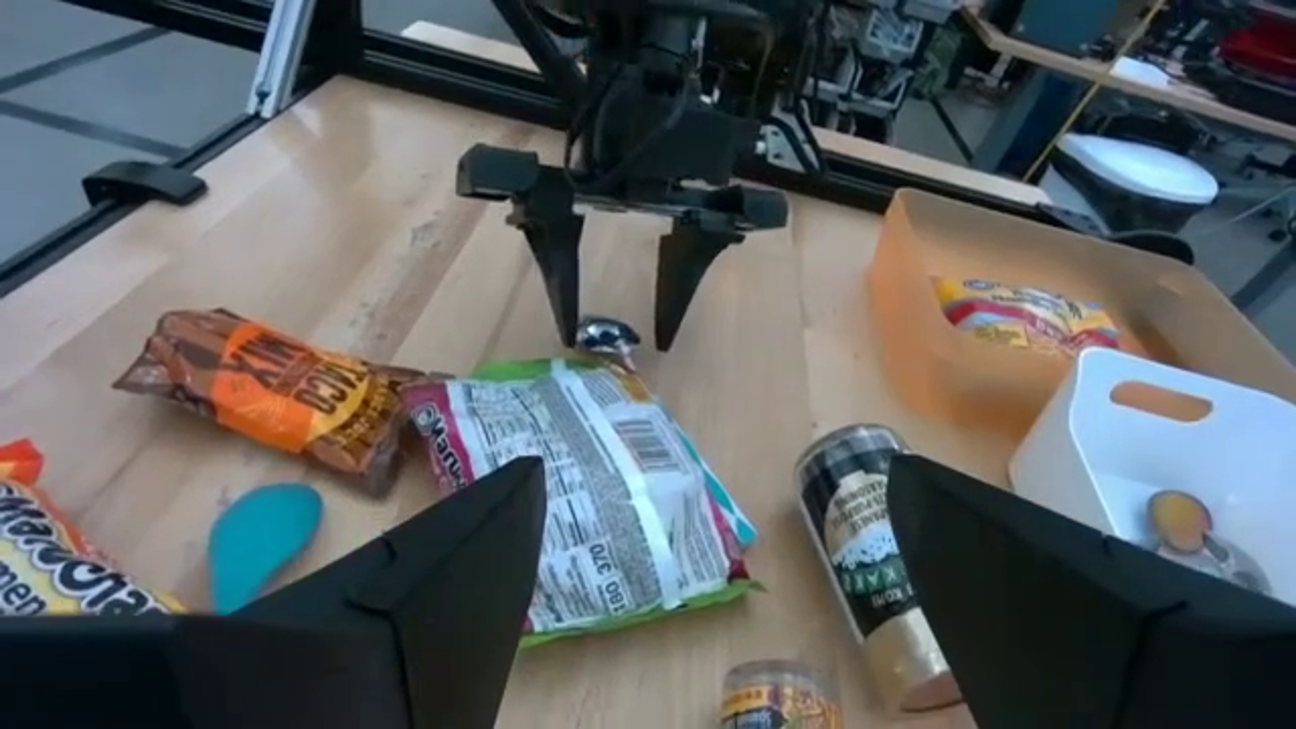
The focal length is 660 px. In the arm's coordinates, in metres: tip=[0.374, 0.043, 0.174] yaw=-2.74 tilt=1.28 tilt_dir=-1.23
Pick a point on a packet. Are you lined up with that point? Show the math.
Packet: at (308, 397)
Going straight down, the gripper lands: below the image
Error right in the image ≈ -0.138 m
Error up in the image ≈ 0.145 m
Image right, in the arm's axes = (cos(yaw), sin(yaw)) = (cos(-2.74), sin(-2.74)) = (-0.920, -0.391)
Image up, in the arm's axes = (-sin(yaw), cos(yaw)) = (0.391, -0.920)
Move = error right × image right + error up × image up = -0.138 × (-0.920, -0.391) + 0.145 × (0.391, -0.920) = (0.184, -0.079) m
Target = tip + move = (0.374, 0.043) + (0.184, -0.079) = (0.558, -0.036) m
Distance to move = √(0.184² + (-0.079)²) = 0.200 m
Lined up (within 0.02 m)? 0.200 ≥ 0.02, so no
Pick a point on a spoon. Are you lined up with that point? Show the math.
Spoon: at (264, 529)
Going straight down, the gripper lands: below the image
Error right in the image ≈ -0.133 m
Error up in the image ≈ 0.085 m
Image right, in the arm's axes = (cos(yaw), sin(yaw)) = (cos(-2.74), sin(-2.74)) = (-0.920, -0.391)
Image up, in the arm's axes = (-sin(yaw), cos(yaw)) = (0.391, -0.920)
Move = error right × image right + error up × image up = -0.133 × (-0.920, -0.391) + 0.085 × (0.391, -0.920) = (0.156, -0.026) m
Target = tip + move = (0.374, 0.043) + (0.156, -0.026) = (0.530, 0.017) m
Distance to move = √(0.156² + (-0.026)²) = 0.158 m
Lined up (within 0.02 m)? 0.158 ≥ 0.02, so no
